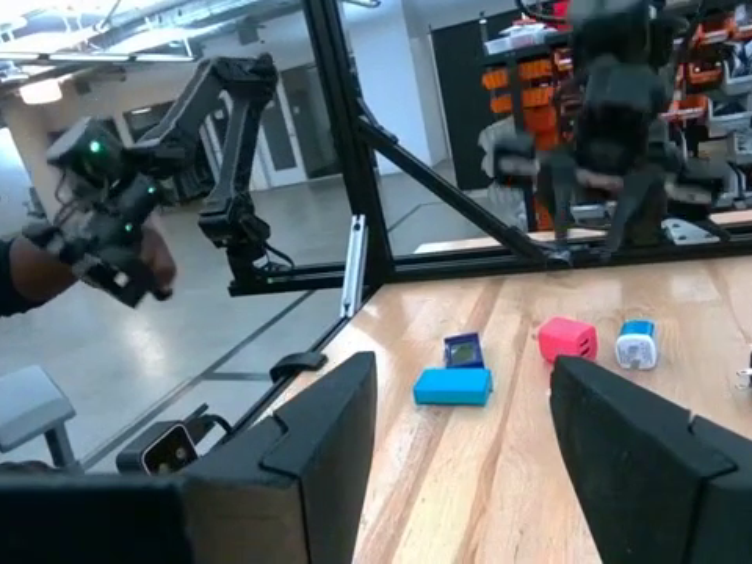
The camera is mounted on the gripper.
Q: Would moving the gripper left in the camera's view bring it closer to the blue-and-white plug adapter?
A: No
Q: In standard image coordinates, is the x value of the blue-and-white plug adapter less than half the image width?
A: No
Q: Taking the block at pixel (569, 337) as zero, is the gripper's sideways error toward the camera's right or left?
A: Left
